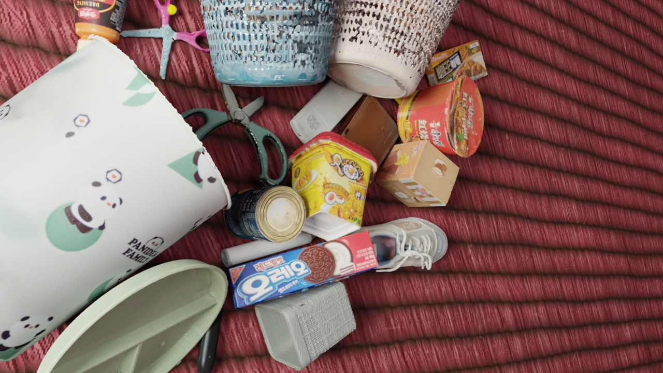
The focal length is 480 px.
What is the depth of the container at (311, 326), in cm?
69.9
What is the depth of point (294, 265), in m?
0.64
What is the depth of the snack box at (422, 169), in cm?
82.6
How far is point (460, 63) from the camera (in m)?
0.93
